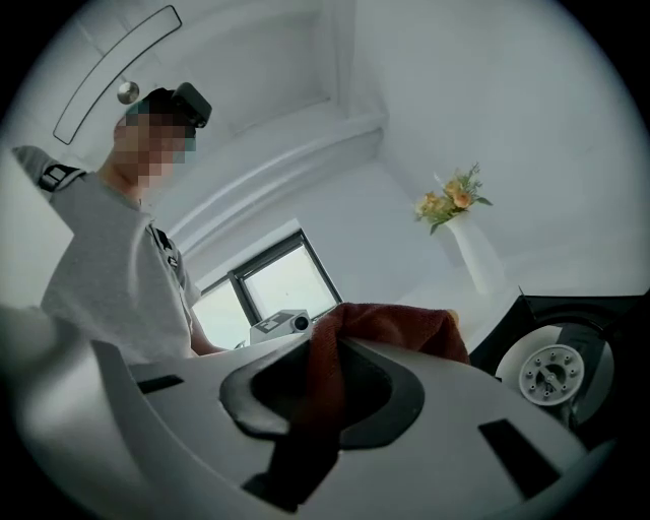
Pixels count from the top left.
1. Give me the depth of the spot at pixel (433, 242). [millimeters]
About 1225 mm.
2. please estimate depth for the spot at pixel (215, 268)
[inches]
About 49.1 in.
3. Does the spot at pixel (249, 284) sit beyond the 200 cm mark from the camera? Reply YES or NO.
NO.
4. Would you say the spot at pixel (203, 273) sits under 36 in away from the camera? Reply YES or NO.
NO.
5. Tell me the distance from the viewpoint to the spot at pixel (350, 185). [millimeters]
About 1333 mm.
